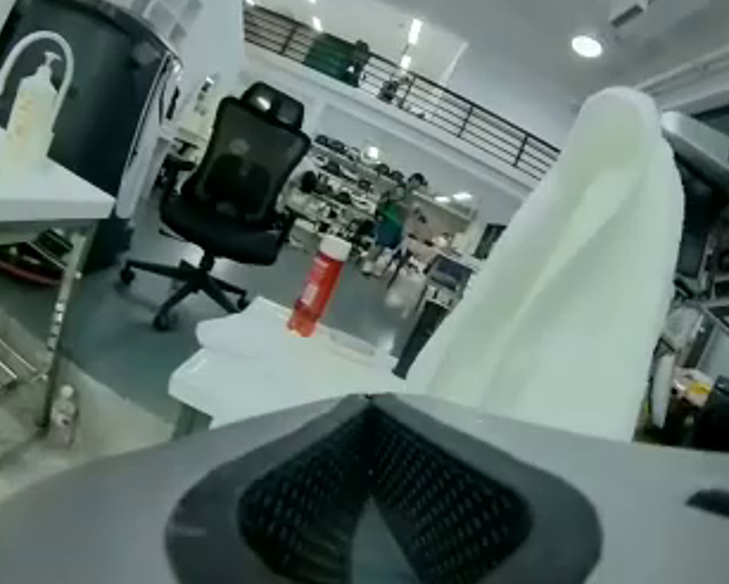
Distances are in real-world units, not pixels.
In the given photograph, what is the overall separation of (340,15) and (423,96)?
238.8cm

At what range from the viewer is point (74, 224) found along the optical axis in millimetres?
742

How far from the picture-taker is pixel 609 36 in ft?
14.198

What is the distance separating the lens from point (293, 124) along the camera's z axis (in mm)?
1732

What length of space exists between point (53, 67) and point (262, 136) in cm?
101.3

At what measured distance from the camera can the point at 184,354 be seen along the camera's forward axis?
49.93 inches

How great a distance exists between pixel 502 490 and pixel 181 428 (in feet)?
1.602

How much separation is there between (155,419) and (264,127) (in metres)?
1.418

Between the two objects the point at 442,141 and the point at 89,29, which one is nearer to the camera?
the point at 89,29

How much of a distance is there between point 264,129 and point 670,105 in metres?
6.274

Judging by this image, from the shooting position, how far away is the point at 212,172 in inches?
63.64

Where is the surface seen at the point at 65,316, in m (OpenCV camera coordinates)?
(-0.838, 0.106, 0.857)

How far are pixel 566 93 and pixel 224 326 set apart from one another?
7.906 m

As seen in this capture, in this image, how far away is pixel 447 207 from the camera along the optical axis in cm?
639.7

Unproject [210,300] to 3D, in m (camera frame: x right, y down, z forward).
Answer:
(-0.787, 0.060, 1.775)

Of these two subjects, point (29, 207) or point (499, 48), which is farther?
point (499, 48)

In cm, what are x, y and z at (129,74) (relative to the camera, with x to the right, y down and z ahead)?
(-86.5, -75.0, 100.2)

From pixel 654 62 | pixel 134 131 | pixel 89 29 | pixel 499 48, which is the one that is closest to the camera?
pixel 89 29

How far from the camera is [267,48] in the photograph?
566.0 centimetres

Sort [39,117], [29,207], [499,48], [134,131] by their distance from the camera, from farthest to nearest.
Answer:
[499,48] → [134,131] → [39,117] → [29,207]

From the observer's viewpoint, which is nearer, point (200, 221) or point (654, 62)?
point (200, 221)

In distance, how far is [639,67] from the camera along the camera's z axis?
15.188 ft

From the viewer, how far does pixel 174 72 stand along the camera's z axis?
1.278 metres
